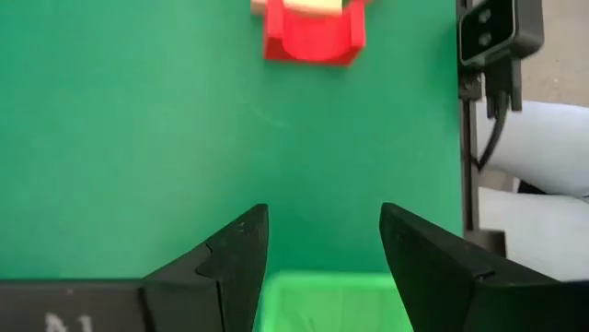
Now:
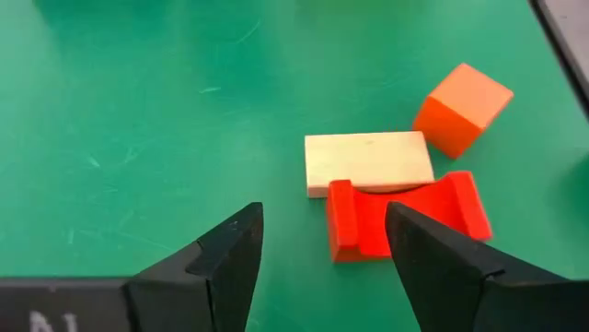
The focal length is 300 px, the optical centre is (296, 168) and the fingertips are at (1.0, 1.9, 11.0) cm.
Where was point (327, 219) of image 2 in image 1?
[264, 27]
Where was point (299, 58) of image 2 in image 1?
out of view
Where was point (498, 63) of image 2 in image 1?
out of view
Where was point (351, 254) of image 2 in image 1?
[277, 49]
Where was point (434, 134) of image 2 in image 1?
out of view
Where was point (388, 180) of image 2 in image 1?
[309, 3]
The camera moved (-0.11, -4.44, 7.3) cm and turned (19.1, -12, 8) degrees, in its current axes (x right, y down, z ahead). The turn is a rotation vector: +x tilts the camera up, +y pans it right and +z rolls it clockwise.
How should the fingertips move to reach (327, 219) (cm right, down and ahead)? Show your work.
Match in image 1: (264, 27)
Lens distortion: small
With the camera's turn undone = (264, 27) rotated by (-19.1, 12, -8) degrees = (317, 137)
Shift in y = 137 - 219 = -82 px
Pixels from centre = 137 - 168 = -31 px
Depth = (focal length * move down - pixels from centre * move ahead) / shift = (300 * (-4.44) - (-31) * 7.3) / (-82) = (-1332 - (-226.3)) / (-82) = -1105.7 / (-82) = 13.5 cm
Right of the camera = (x - centre x) * depth / focal length = (327 - 296) * 13.5 / 300 = 1.4 cm
Down from the camera = (y - centre y) * depth / focal length = (219 - 168) * 13.5 / 300 = 2.3 cm
From the fingertips = (right, down, depth) - fingertips = (1.4, 2.3, 13.5) - (1.0, 1.9, 11.0) = (0.4, 0.4, 2.5) cm
Between the fingers? no
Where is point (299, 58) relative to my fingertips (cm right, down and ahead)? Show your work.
Match in image 1: out of view, so can't triangulate
Estimated depth ≈ 19.6 cm
Right of the camera = (x - centre x) * depth / focal length = (299 - 296) * 19.6 / 300 = 0.2 cm
Down from the camera = (y - centre y) * depth / focal length = (58 - 168) * 19.6 / 300 = -7.2 cm
From the fingertips = (right, down, depth) - fingertips = (0.2, -7.2, 19.6) - (1.0, 1.9, 11.0) = (-0.8, -9.1, 8.6) cm
Between the fingers? no
